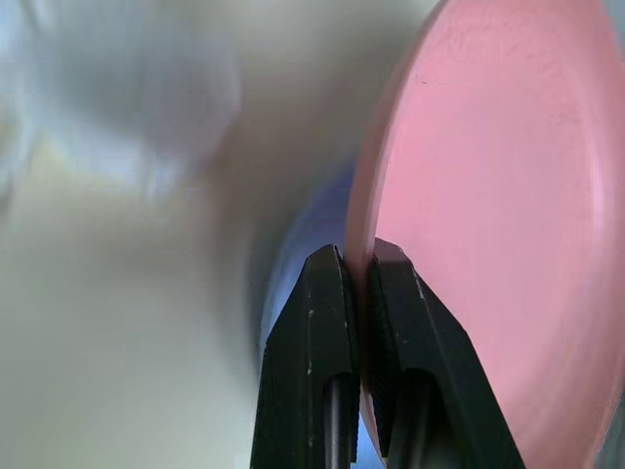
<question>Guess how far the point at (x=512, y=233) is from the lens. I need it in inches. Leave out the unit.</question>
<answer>6.4</answer>
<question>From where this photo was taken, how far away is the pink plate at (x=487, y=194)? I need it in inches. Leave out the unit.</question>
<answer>6.0</answer>
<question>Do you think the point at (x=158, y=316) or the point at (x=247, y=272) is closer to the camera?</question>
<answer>point at (x=158, y=316)</answer>
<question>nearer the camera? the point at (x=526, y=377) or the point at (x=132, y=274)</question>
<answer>point at (x=132, y=274)</answer>
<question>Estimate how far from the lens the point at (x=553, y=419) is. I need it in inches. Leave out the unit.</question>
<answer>6.8</answer>
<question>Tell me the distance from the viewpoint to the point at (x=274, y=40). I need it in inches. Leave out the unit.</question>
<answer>7.7</answer>
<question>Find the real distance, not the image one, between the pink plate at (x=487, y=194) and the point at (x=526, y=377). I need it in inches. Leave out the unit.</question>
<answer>3.6</answer>
